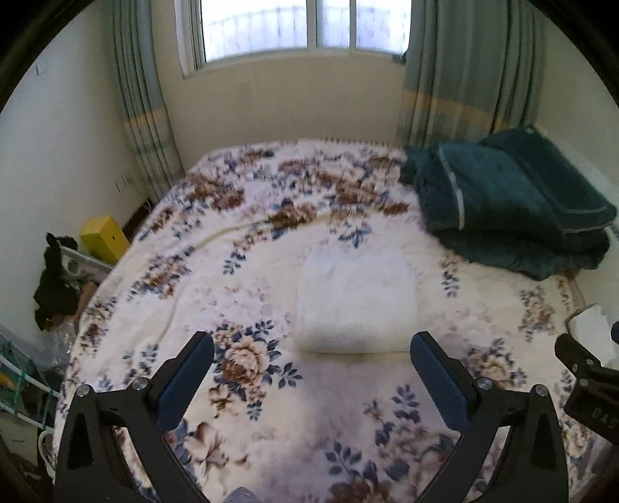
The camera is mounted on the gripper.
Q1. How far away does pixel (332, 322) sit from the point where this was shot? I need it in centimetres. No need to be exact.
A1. roughly 44 cm

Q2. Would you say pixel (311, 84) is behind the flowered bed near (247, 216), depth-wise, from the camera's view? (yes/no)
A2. yes

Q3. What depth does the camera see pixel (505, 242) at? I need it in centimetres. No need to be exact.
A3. roughly 51 cm

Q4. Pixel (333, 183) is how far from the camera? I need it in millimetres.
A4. roughly 797 mm

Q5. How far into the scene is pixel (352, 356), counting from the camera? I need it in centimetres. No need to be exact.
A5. roughly 44 cm

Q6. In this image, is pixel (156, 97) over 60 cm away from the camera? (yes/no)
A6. yes

